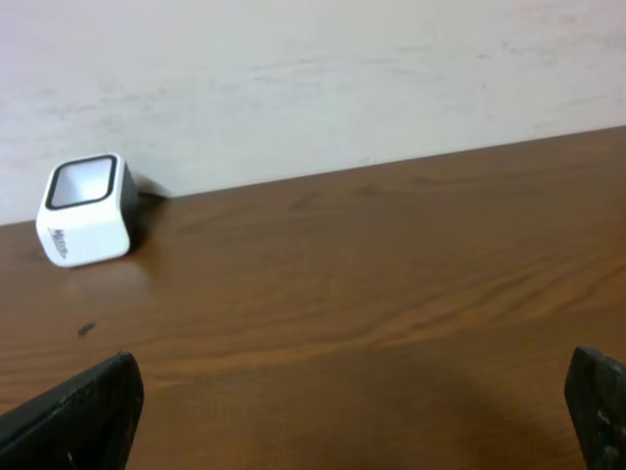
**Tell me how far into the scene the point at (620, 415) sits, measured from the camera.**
72 mm.

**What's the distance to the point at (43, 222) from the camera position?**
469 mm.

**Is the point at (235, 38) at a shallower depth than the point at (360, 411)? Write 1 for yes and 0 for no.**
0

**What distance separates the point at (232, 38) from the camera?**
515 mm.

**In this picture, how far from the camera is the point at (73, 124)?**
560 mm.

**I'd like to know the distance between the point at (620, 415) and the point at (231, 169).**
567 mm.

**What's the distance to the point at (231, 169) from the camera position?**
599 mm.

